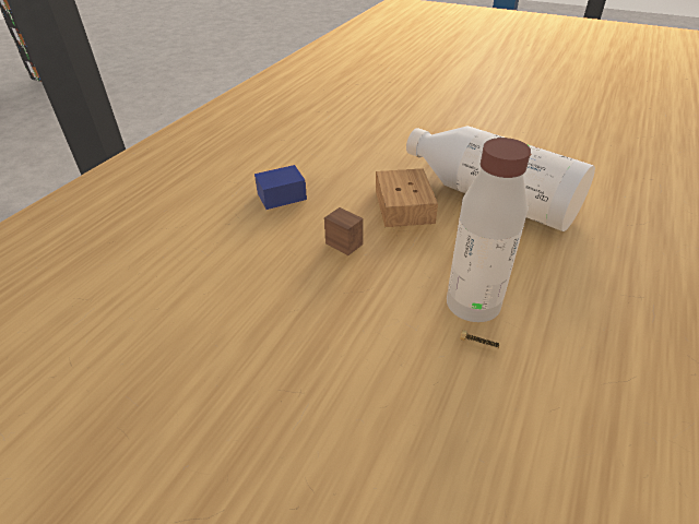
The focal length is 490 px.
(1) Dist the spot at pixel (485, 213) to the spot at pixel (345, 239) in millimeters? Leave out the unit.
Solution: 152
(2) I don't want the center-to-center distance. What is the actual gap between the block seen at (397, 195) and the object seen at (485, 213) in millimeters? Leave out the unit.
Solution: 89
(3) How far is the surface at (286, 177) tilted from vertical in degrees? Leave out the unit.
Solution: 90
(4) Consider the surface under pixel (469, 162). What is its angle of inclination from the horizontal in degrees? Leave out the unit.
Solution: 61
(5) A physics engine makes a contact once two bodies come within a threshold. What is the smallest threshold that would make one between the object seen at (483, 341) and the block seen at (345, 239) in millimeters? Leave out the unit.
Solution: 131
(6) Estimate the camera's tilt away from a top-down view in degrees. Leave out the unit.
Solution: 49
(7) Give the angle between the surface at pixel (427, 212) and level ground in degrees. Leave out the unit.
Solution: 90
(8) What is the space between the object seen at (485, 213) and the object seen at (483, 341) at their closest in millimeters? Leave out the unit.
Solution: 16
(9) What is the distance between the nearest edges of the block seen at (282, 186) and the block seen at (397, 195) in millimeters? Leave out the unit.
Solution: 76
